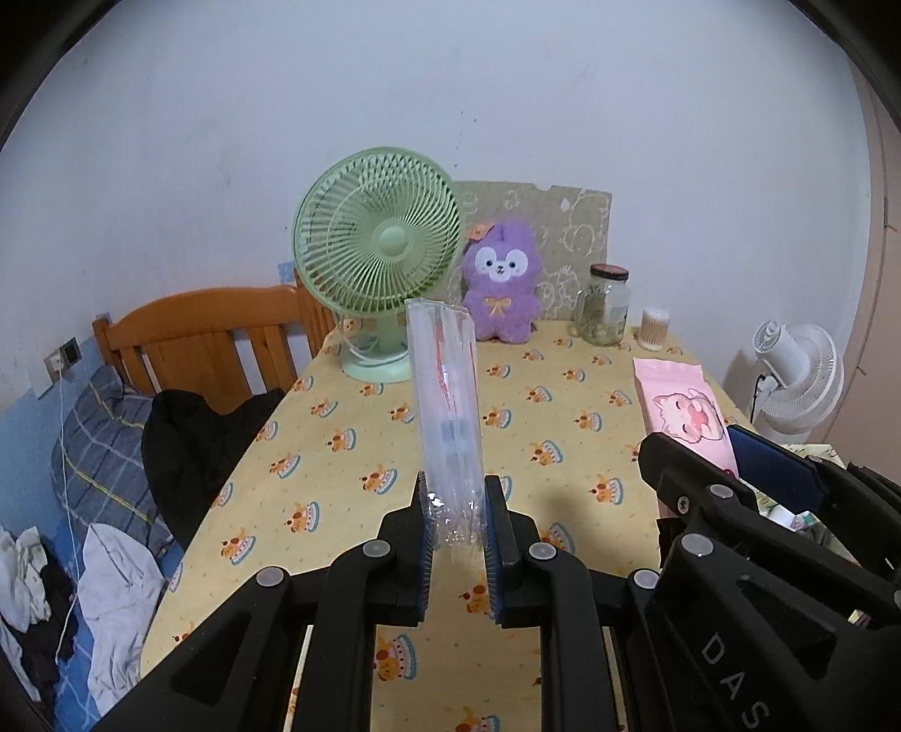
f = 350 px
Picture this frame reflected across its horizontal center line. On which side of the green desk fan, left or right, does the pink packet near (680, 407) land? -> Right
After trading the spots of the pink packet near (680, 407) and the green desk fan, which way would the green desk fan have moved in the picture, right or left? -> Right
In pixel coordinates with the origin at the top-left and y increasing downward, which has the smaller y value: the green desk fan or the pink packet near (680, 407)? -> The green desk fan
